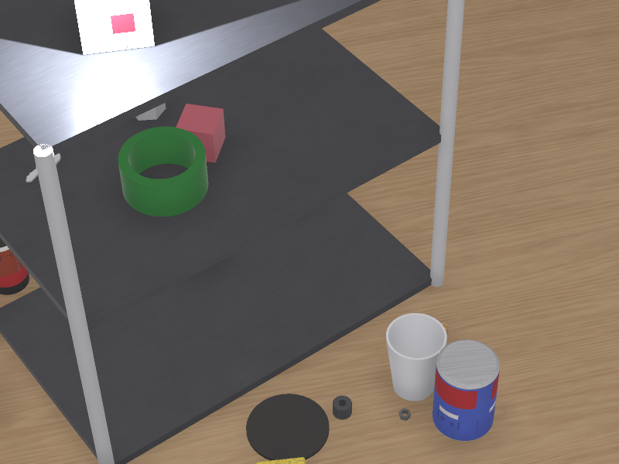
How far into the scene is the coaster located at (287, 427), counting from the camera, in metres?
1.76 m
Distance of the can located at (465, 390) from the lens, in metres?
1.67 m
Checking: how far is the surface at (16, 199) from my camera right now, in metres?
1.66 m
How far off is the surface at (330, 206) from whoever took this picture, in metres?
2.01 m
